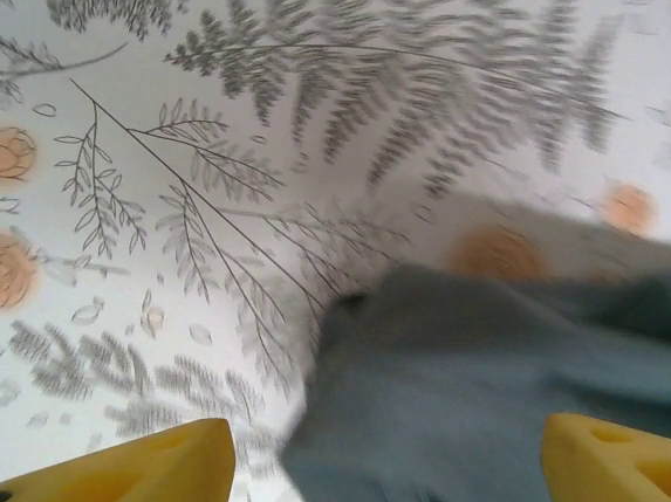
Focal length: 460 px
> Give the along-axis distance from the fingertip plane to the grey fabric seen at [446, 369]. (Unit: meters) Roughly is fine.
0.04 meters.
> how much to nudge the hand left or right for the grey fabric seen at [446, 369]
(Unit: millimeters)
Right: 18 millimeters.
